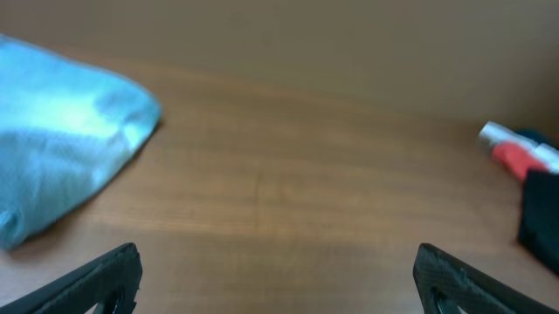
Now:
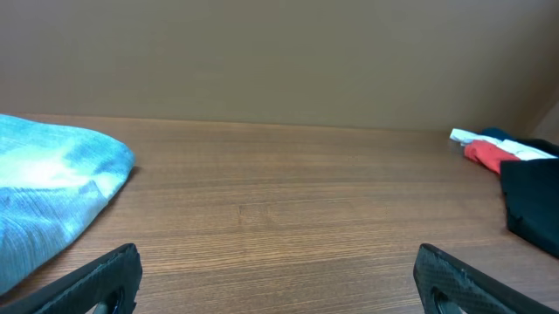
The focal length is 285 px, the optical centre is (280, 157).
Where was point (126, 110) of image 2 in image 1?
[155, 56]
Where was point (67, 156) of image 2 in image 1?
[98, 102]
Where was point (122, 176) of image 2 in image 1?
[147, 130]
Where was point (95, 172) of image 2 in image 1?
[123, 123]
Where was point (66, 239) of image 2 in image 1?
[95, 186]
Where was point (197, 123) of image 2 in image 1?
[225, 80]
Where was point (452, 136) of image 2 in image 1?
[483, 133]
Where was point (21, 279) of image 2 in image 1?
[55, 219]
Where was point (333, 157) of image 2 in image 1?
[356, 137]
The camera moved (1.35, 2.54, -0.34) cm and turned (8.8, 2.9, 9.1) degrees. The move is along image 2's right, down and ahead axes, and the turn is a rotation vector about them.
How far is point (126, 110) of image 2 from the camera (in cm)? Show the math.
Match in image 1: (155, 56)
Lens distortion: small
Without the rotation = (155, 56) rotated by (-8.8, -2.9, -9.1) degrees = (131, 123)
Disparity in y = 123 - 110 = 13 px
Pixels from centre = 123 - 157 = -34 px
Depth = (focal length × move down - pixels from centre × move ahead) / disparity = (285 × 2.54 - (-34) × (-0.34)) / 13 = (723.9 - 11.56) / 13 = 712.34 / 13 = 54.8 cm
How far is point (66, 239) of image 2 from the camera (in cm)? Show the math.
Match in image 1: (95, 186)
Lens distortion: small
Without the rotation = (95, 186) rotated by (-8.8, -2.9, -9.1) degrees = (78, 266)
Disparity in y = 266 - 239 = 27 px
Pixels from centre = 266 - 157 = 109 px
Depth = (focal length × move down - pixels from centre × move ahead) / disparity = (285 × 2.54 - 109 × (-0.34)) / 27 = (723.9 - (-37.06)) / 27 = 760.96 / 27 = 28.2 cm
